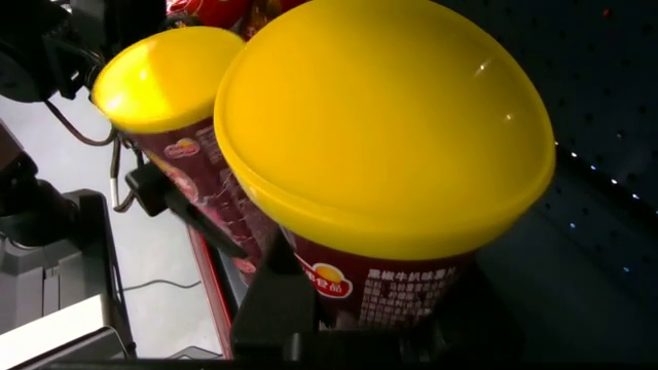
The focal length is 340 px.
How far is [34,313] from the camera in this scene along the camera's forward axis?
45.2 cm

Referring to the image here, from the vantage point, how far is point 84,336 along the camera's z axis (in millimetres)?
432

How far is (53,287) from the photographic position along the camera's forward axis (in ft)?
1.555

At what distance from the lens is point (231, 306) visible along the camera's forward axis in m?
0.312

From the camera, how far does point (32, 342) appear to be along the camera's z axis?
42.7 cm

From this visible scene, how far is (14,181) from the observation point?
0.434 m

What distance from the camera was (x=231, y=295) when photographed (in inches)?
12.51
